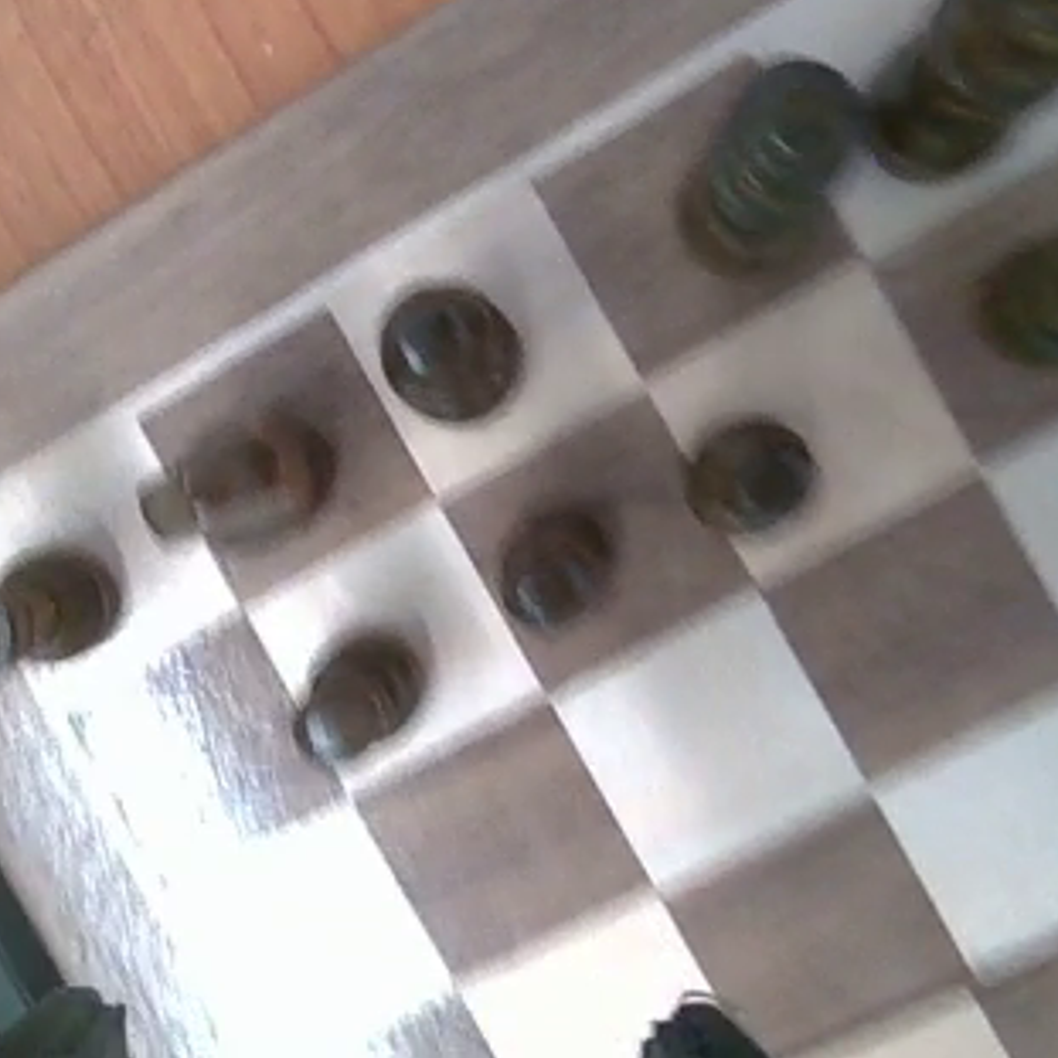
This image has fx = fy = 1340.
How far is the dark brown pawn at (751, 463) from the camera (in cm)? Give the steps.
Real size ≈ 1.3 cm
Opposite edges: (751, 420), (751, 532)
Apparent size = 532 − 420 = 112 px
Distance = focal length × real size / apparent size = 1340 × 1.3 / 112 = 15.6 cm
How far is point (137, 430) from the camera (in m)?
0.18
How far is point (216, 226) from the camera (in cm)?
17.8
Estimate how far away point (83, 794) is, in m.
0.19
